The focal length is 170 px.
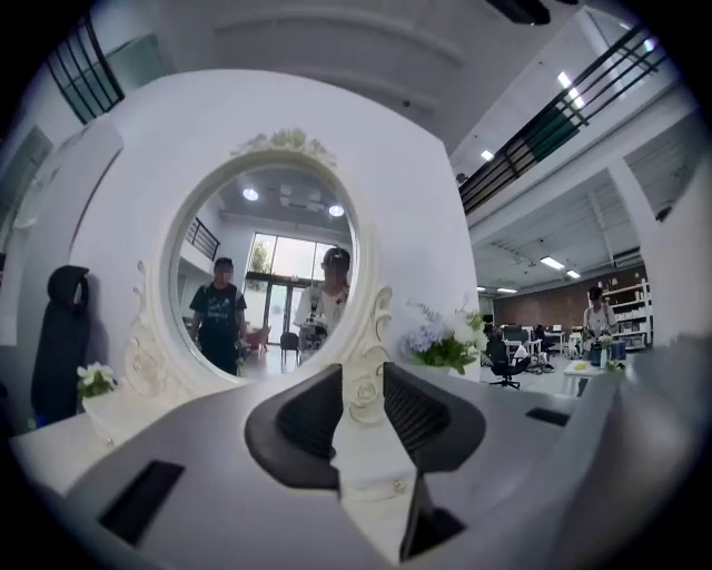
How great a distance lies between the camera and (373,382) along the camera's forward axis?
33.3 centimetres

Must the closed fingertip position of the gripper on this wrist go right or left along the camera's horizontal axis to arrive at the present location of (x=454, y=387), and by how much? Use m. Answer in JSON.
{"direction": "right", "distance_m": 0.034}

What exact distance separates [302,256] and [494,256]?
13.654 ft

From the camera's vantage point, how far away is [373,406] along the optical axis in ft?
1.040

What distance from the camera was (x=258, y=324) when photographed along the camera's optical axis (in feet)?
1.060

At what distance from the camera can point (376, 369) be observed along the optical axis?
0.344m

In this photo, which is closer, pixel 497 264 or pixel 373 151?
pixel 373 151

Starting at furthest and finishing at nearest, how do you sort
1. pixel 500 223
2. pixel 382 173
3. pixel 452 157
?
1. pixel 452 157
2. pixel 500 223
3. pixel 382 173

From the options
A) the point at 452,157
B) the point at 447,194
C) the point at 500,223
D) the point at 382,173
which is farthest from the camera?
the point at 452,157

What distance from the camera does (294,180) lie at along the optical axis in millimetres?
409

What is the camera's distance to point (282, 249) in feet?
1.223

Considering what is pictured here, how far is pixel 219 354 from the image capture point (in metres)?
0.283

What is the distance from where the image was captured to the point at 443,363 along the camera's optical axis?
32.4 centimetres

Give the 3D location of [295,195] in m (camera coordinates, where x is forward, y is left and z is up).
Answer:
(0.405, 0.170, 0.235)

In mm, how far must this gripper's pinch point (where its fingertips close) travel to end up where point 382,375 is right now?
282

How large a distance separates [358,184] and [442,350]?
48.4 cm

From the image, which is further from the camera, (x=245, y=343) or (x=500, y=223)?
(x=500, y=223)

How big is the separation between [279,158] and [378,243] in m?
0.378

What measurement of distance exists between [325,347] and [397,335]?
17.2cm

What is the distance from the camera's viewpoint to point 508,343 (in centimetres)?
351.1

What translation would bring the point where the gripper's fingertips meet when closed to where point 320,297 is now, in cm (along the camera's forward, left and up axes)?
(25.9, 9.2, 2.0)

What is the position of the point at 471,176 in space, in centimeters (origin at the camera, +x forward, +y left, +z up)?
(249.1, -210.7, 200.3)

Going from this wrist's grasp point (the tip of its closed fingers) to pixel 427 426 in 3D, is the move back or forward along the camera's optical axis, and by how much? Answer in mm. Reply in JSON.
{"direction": "back", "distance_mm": 52}

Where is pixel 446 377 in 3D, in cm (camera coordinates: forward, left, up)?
(7.1, -4.3, -4.7)

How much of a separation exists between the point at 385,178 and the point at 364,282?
0.365 metres

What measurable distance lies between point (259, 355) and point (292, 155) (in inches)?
20.42

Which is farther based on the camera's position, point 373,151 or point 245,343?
point 373,151
